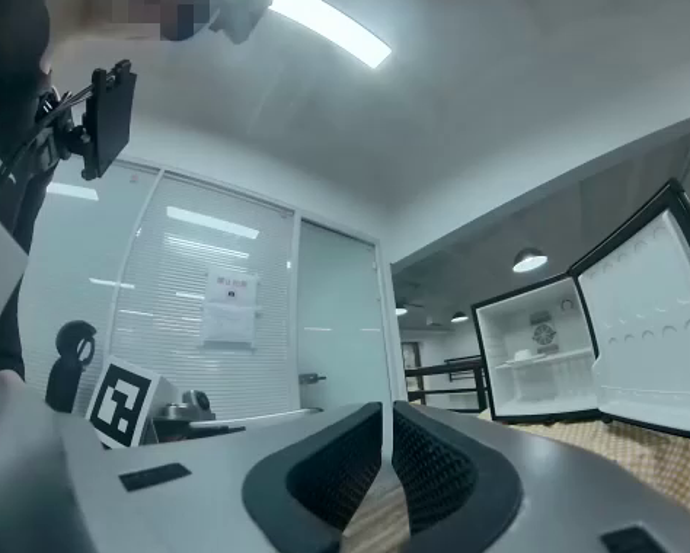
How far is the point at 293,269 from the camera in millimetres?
1717

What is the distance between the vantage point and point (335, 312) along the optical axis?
1818 millimetres

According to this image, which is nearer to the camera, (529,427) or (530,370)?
(529,427)

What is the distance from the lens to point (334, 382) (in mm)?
1568

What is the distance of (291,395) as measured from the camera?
53.51 inches

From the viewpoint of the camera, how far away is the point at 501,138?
1.525 m

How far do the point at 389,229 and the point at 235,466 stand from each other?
2639 mm

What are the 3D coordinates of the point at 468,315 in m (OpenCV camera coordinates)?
(2.524, 0.779, 4.045)

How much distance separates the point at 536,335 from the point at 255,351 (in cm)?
154.3

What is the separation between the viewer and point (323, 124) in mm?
2084

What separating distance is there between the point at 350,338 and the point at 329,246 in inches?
33.05

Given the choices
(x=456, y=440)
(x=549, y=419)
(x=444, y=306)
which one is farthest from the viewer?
(x=444, y=306)

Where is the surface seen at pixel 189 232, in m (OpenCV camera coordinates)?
(-1.032, -0.304, 1.361)

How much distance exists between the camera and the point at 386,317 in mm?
2079

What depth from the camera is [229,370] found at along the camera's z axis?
1.233 meters

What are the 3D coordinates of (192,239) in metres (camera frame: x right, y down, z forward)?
(-1.004, -0.254, 1.359)

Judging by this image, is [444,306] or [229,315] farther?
[444,306]

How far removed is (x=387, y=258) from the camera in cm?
243.1

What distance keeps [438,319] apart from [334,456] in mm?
4700

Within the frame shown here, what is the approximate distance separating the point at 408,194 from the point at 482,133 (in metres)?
1.017

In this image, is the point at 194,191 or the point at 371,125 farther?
the point at 371,125

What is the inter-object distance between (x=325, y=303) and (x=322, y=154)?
1707mm

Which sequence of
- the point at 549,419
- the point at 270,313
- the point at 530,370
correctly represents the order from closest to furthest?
1. the point at 549,419
2. the point at 530,370
3. the point at 270,313
